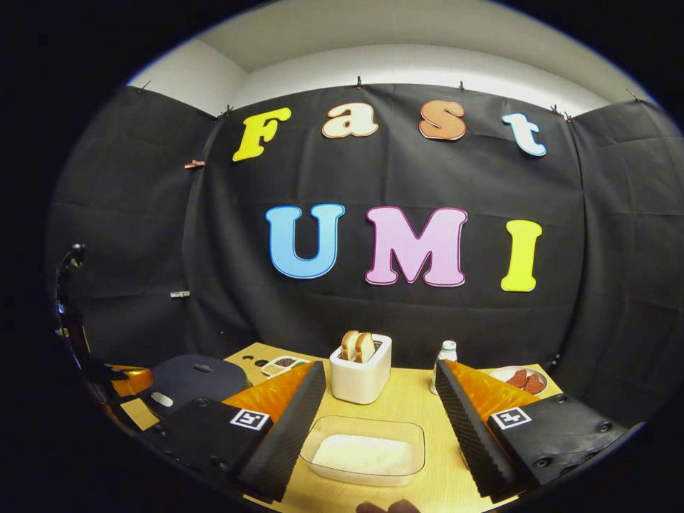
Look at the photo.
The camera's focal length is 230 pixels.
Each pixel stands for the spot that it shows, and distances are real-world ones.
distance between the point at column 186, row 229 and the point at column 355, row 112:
94 centimeters.
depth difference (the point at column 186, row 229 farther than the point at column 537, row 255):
18 centimeters.
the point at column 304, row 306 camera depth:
88 centimeters.
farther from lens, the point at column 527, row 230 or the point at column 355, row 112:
The point at column 355, row 112.
